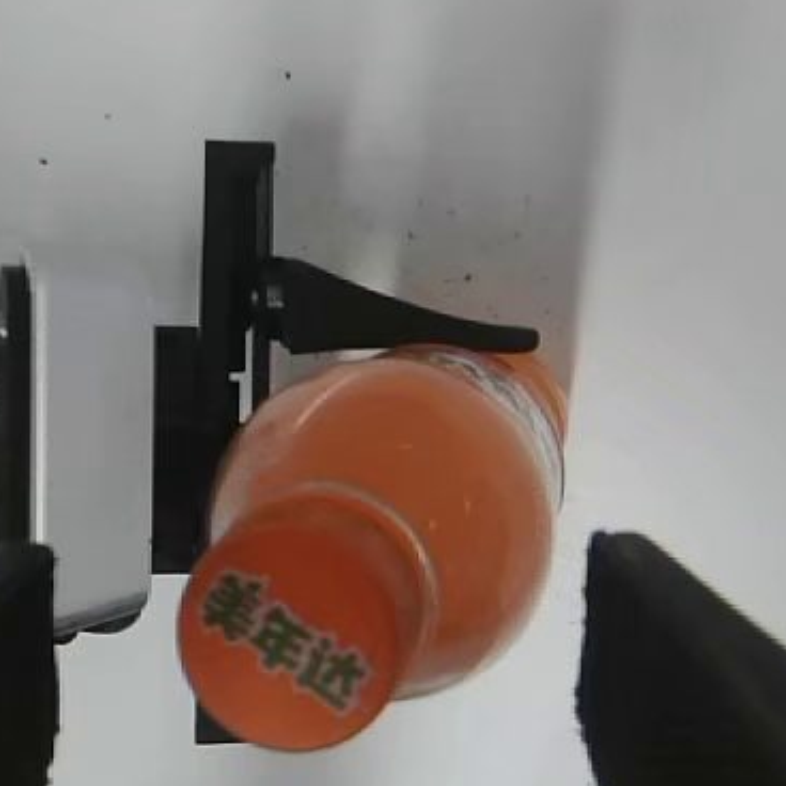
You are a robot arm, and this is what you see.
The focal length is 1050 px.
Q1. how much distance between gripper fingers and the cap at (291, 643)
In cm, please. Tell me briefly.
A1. The gap from the gripper tips to the cap at (291, 643) is around 0.7 cm.

